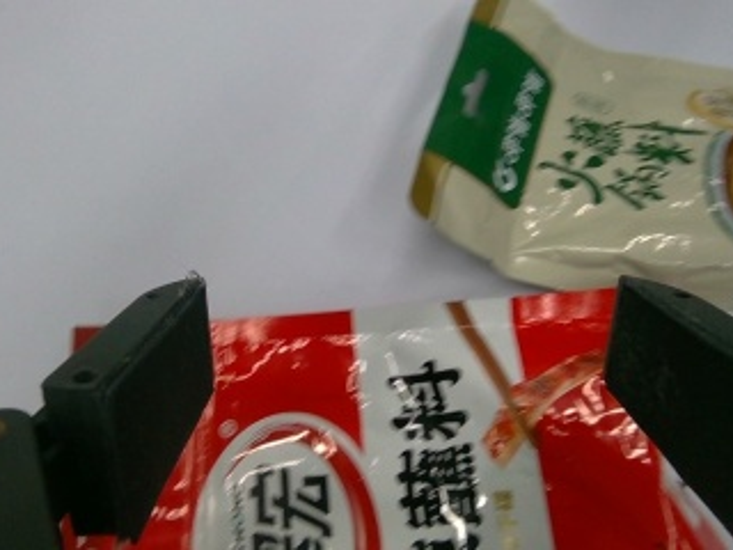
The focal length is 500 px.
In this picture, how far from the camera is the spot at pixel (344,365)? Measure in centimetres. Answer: ~18.3 centimetres
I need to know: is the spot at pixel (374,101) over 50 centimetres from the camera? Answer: no
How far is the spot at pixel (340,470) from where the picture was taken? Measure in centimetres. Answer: ~17.1 centimetres
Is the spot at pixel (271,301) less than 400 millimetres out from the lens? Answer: yes
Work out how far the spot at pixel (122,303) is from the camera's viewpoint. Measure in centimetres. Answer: ~20.7 centimetres
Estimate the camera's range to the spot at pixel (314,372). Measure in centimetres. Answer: ~18.2 centimetres
